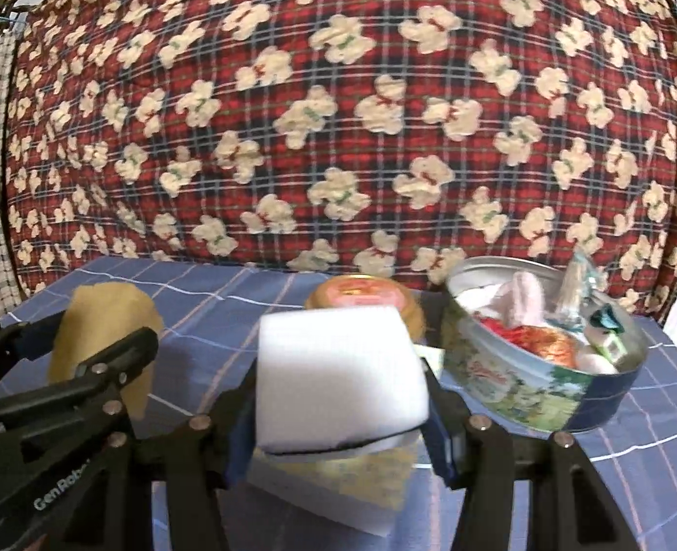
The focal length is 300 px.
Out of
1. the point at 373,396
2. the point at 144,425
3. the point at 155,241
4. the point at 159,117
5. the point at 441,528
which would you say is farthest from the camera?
the point at 155,241

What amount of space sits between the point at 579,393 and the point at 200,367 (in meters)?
0.325

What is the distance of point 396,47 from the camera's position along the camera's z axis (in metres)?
0.281

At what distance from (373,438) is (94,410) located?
89 millimetres

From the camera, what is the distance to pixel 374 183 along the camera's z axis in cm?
36.9

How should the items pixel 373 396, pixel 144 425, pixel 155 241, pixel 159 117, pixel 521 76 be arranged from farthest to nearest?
pixel 155 241 → pixel 159 117 → pixel 521 76 → pixel 144 425 → pixel 373 396

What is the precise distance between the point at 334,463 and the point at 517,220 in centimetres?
39.7

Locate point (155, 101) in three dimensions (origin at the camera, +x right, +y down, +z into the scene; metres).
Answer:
(-0.278, -0.270, 0.337)

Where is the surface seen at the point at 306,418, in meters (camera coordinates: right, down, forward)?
(-0.010, 0.043, 0.083)

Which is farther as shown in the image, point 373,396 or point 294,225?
point 294,225

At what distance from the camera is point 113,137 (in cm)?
36.5

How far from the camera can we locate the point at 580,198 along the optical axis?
1.088 ft

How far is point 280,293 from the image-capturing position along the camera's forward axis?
389mm

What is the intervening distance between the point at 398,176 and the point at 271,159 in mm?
167

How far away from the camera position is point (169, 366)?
0.241 metres

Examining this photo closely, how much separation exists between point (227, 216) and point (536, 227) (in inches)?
17.90

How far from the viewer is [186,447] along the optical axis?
0.060 meters

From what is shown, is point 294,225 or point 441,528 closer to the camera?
point 441,528

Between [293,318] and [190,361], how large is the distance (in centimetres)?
19.6

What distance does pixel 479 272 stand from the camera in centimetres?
38.5

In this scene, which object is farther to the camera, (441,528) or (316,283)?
(316,283)

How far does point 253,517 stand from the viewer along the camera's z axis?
0.129 metres

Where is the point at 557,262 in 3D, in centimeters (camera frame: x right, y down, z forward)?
(34.4, -2.5, 37.9)
